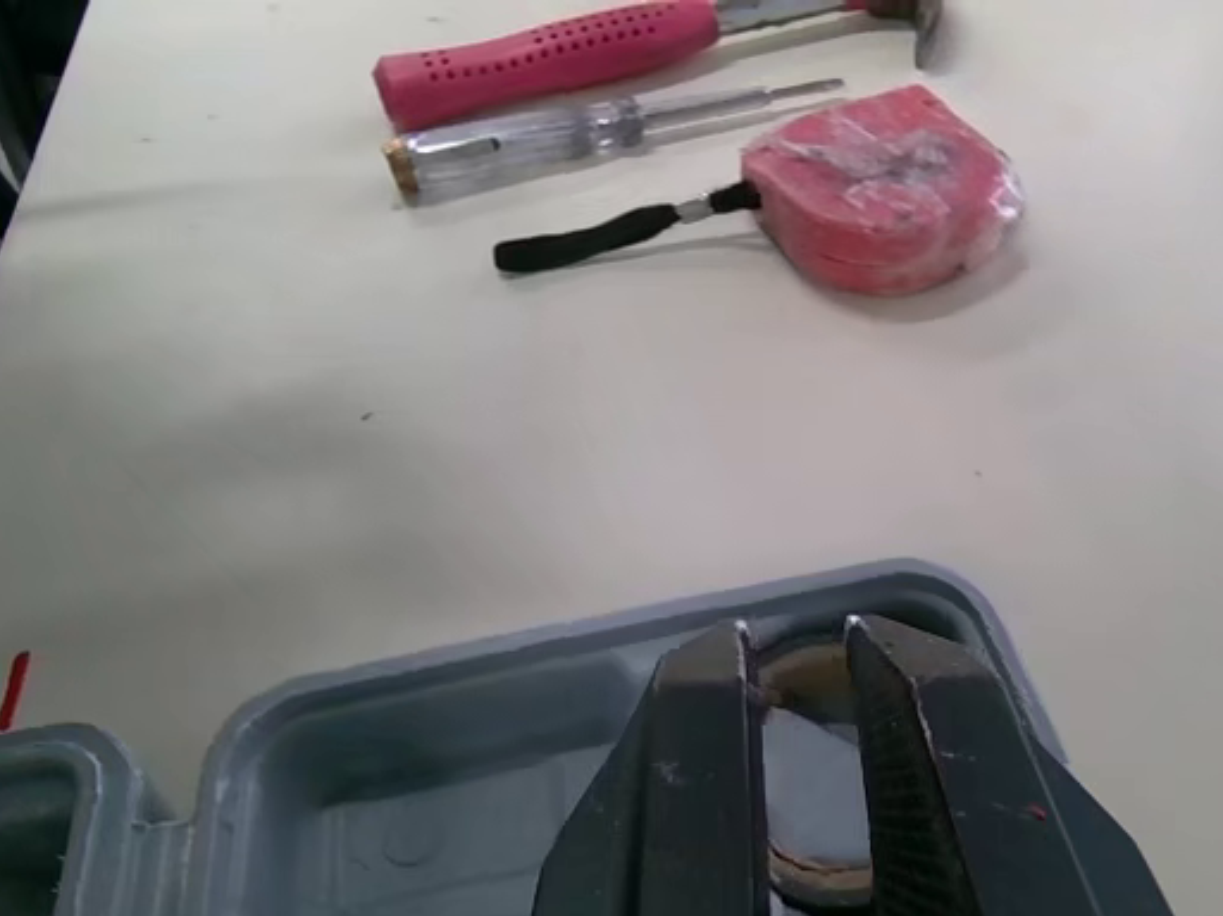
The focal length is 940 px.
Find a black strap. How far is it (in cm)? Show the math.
Pixel: (544, 251)
Edge pixels: (494, 264), (756, 198)
Apparent span = sqrt((756 - 494)^2 + (264 - 198)^2) = 270 px
True span ≈ 6.5 cm
Depth = focal length * true span / apparent span = 940 * 6.5 / 270 = 22.6 cm
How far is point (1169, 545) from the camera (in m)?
0.168
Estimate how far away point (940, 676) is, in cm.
7.6
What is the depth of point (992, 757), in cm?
6.8
